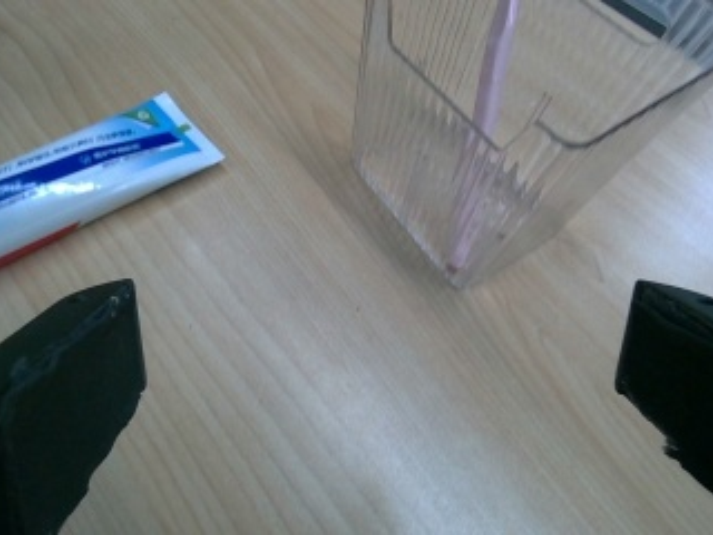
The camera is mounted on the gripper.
Seen from the camera, the spot at pixel (226, 65) lies at a depth of 11.8 in.
The distance from the spot at pixel (680, 221) to the spot at pixel (711, 275) is 1.4 in.
In the comparison between the spot at pixel (457, 324) and the spot at pixel (680, 221), the closer to the camera is the spot at pixel (457, 324).
